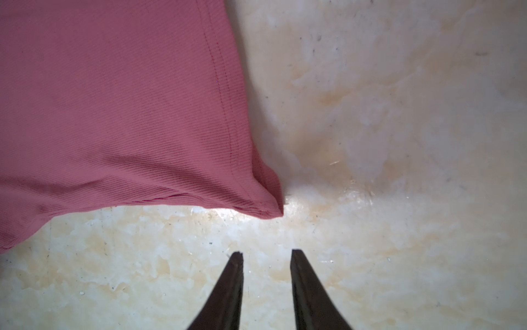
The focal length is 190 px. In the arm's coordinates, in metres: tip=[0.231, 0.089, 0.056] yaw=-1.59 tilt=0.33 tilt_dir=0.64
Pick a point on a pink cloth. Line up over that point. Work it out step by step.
Pink cloth: at (125, 121)
Spot straight below the gripper: (277, 219)
Offset right in the picture ≈ -0.116 m
Offset up in the picture ≈ 0.068 m
Picture right, in the arm's axes = (cos(yaw), sin(yaw)) = (cos(-1.59), sin(-1.59)) = (-0.019, -1.000)
Picture up, in the arm's axes = (-sin(yaw), cos(yaw)) = (1.000, -0.019)
Move = offset right × picture right + offset up × picture up = -0.116 × (-0.019, -1.000) + 0.068 × (1.000, -0.019) = (0.070, 0.115) m
Goal = tip + move = (0.231, 0.089) + (0.070, 0.115) = (0.301, 0.204) m
Distance to move = √(0.070² + 0.115²) = 0.135 m
Lined up to begin with (within 0.02 m)? 0.135 ≥ 0.02, so no
